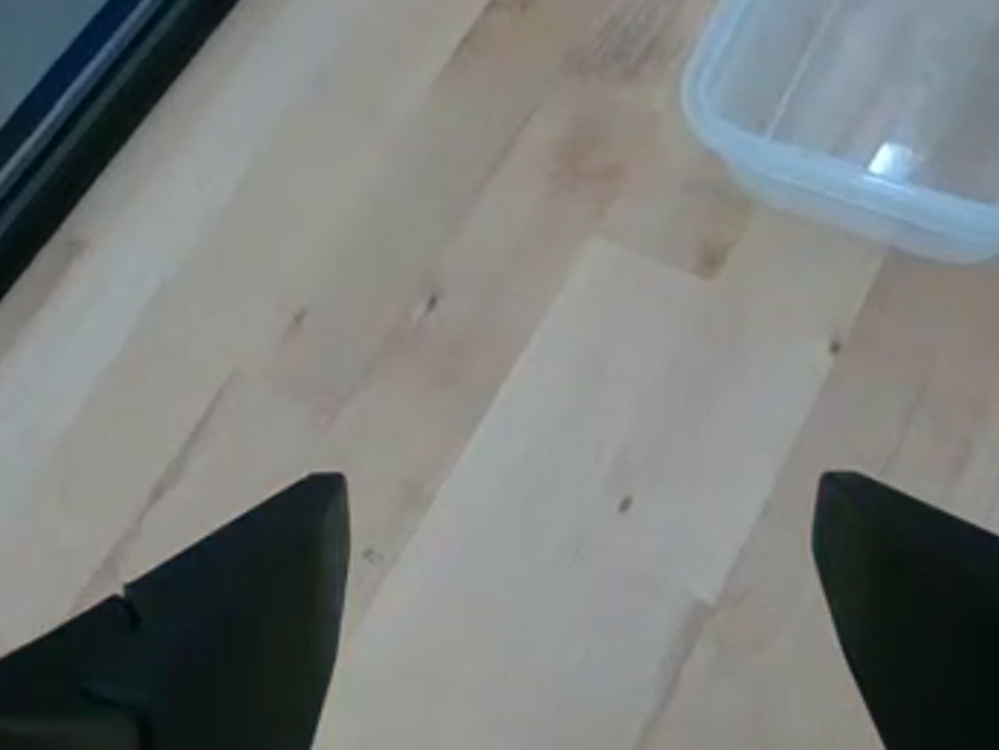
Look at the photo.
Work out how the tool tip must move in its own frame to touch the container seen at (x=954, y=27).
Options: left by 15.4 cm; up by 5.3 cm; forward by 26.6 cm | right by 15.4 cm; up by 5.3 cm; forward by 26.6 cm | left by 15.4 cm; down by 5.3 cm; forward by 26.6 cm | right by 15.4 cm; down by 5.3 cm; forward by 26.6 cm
right by 15.4 cm; up by 5.3 cm; forward by 26.6 cm
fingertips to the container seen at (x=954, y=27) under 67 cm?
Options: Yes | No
Yes
